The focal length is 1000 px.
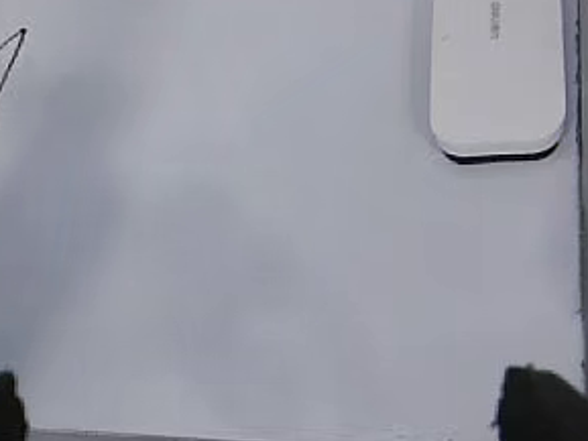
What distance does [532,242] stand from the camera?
0.46 meters

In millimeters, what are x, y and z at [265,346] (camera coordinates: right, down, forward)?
(-14, 60, 472)

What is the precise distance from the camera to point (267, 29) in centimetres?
57.6

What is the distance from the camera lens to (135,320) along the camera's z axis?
0.50 meters

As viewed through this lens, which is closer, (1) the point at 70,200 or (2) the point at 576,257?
(2) the point at 576,257

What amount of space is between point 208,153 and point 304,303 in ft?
0.36

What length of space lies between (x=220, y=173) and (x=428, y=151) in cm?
11.0

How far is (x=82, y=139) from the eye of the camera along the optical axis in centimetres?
56.9

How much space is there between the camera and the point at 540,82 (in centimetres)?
47.6

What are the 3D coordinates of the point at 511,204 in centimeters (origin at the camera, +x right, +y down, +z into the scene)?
(10.3, -0.8, 47.8)

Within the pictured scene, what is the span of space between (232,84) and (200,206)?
0.08 m

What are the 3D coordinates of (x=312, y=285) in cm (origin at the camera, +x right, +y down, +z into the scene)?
(0.9, 3.2, 48.2)

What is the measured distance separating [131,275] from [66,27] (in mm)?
195

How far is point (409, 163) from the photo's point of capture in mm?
504

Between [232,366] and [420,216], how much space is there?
116mm

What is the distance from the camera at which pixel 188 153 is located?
0.54 metres

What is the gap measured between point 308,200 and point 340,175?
21mm

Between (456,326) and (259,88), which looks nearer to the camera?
(456,326)

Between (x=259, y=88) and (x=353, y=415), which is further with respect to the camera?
(x=259, y=88)

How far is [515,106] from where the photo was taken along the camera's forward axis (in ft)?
1.56

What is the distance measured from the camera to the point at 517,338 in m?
0.44
